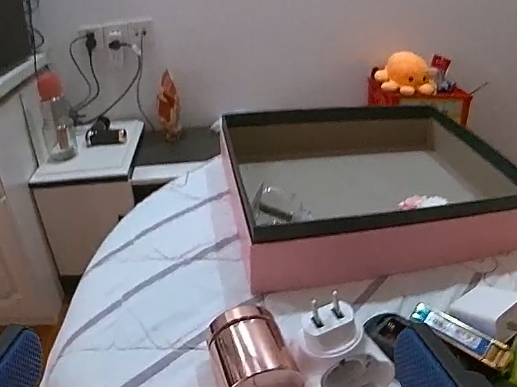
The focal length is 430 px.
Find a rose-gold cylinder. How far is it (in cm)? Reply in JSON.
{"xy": [257, 375], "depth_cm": 21.1}
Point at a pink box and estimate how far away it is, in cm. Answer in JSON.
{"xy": [319, 181], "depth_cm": 45.1}
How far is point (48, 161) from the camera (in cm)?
122.4
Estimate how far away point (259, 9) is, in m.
1.287
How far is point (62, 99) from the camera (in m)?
1.150
